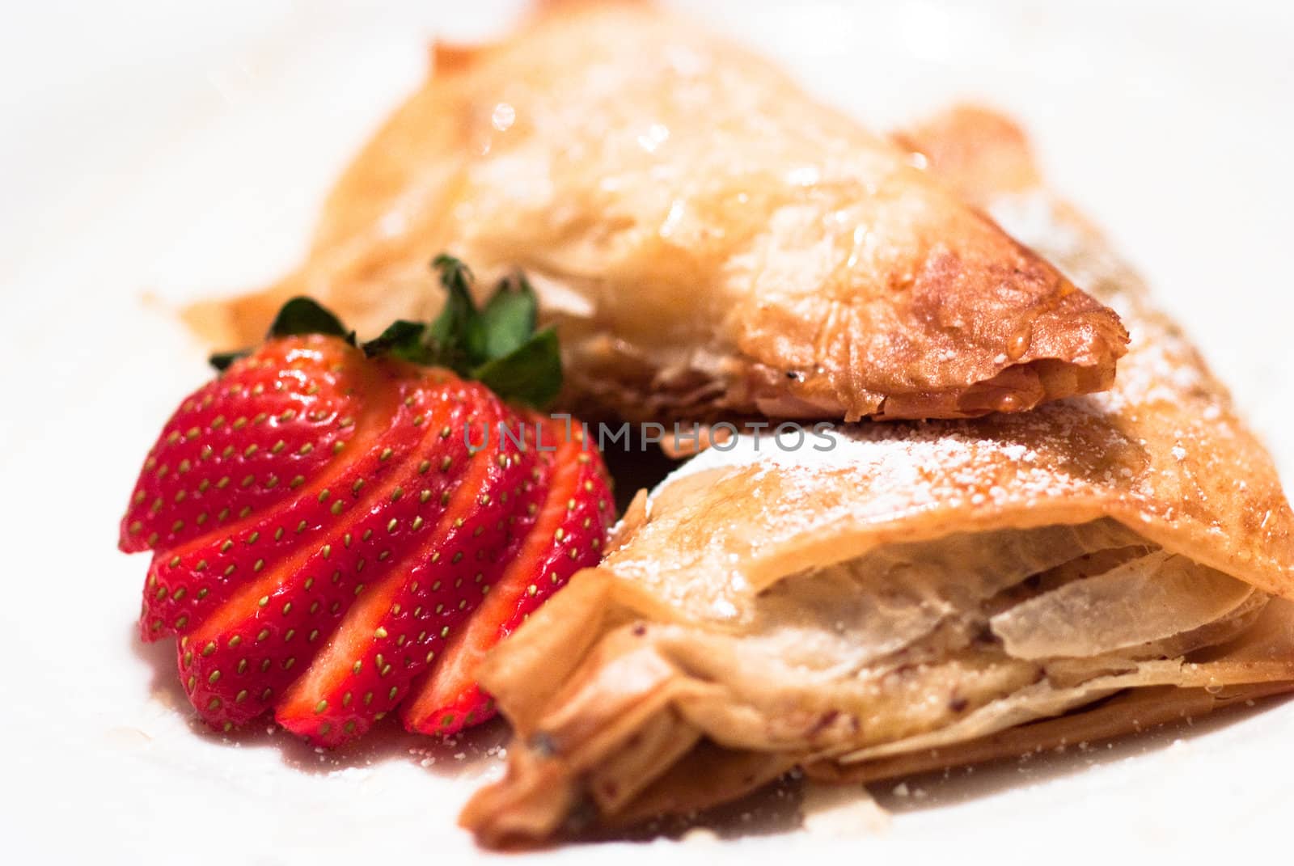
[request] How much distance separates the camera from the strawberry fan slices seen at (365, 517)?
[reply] about 13.4 centimetres
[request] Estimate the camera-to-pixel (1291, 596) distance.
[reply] about 13.1 centimetres
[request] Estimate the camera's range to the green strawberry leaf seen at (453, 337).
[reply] about 15.2 centimetres
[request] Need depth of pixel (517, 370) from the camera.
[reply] about 14.9 centimetres
